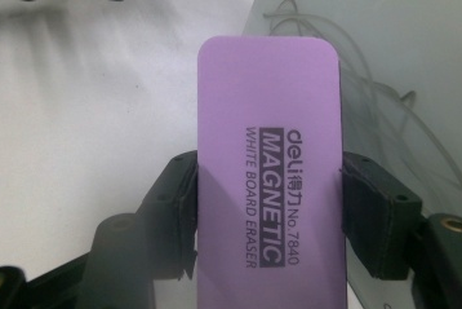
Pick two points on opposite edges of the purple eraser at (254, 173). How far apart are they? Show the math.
Actual size: about 4.2 cm
Opposite edges: (199, 173), (340, 173)
Size in the image = 340 - 199 = 141 px
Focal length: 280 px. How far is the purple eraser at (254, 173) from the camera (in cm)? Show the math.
Distance from the camera = focal length * actual size / size in the image = 280 * 4.2 / 141 = 8.3 cm
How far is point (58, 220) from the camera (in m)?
0.17
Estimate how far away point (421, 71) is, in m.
0.10
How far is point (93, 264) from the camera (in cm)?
5.3
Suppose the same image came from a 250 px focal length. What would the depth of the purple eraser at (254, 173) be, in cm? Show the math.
Distance from the camera = focal length * actual size / size in the image = 250 * 4.2 / 141 = 7.4 cm
